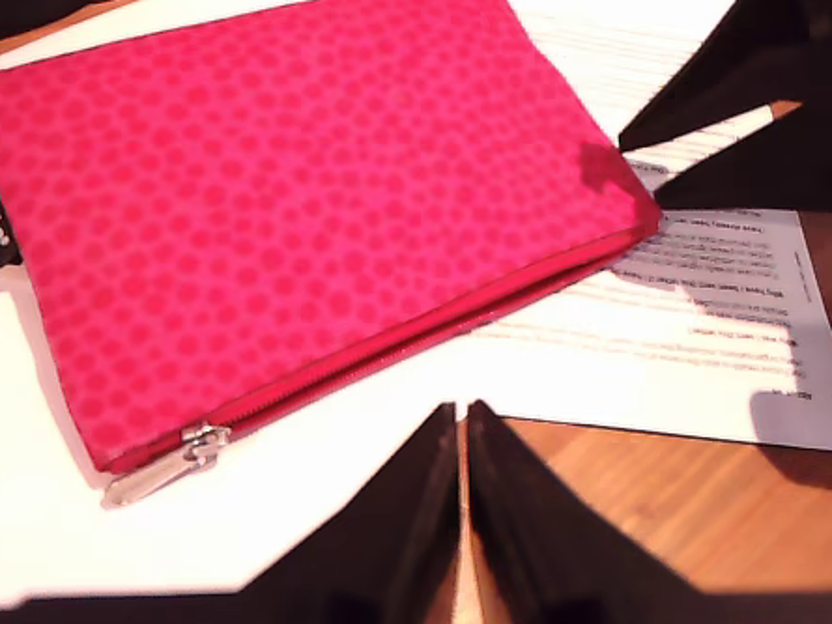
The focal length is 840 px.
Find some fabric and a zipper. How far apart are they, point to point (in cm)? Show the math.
Fabric: pixel (264, 204), depth ~ 25.5 cm
Zipper: pixel (202, 439), depth ~ 23.0 cm
Difference in the image plane ~ 6.6 cm
Depth difference = 25.5 - 23.0 = 2.5 cm
Distance = sqrt(difference in the image plane**2 + depth difference**2) = sqrt(6.6**2 + 2.5**2) = 7.1 cm
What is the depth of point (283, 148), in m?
0.264
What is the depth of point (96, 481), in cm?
23.0
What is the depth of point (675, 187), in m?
0.312
